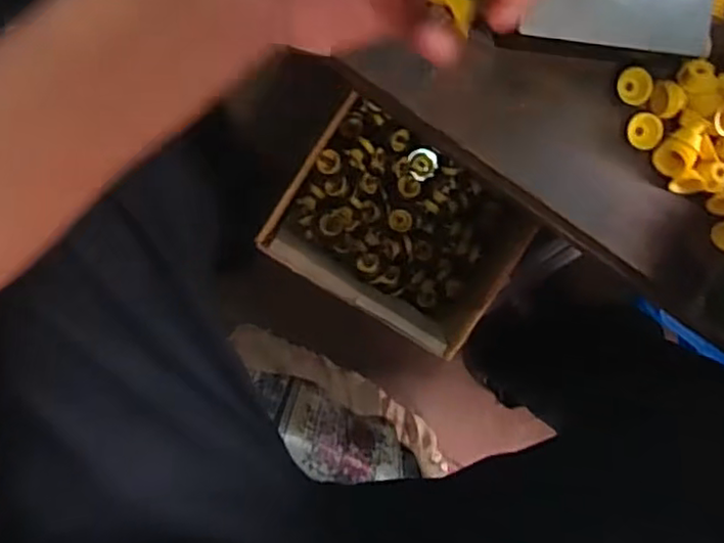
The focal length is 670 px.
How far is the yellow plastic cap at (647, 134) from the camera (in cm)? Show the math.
Edges: (645, 111), (645, 151)
Physical size ~ 2.8 cm
Apparent size = 151 - 111 = 40 px
Depth = focal length * physical size / apparent size = 670 * 2.8 / 40 = 46.9 cm
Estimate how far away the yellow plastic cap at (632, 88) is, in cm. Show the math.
Edges: (635, 66), (635, 106)
Physical size ~ 2.8 cm
Apparent size = 106 - 66 = 40 px
Depth = focal length * physical size / apparent size = 670 * 2.8 / 40 = 46.9 cm
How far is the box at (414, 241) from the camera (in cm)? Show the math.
Edges: (300, 166), (498, 294)
Physical size ~ 24.9 cm
Apparent size = sqrt((498 - 300)**2 + (294 - 166)**2) = 236 px
Depth = focal length * physical size / apparent size = 670 * 24.9 / 236 = 70.7 cm
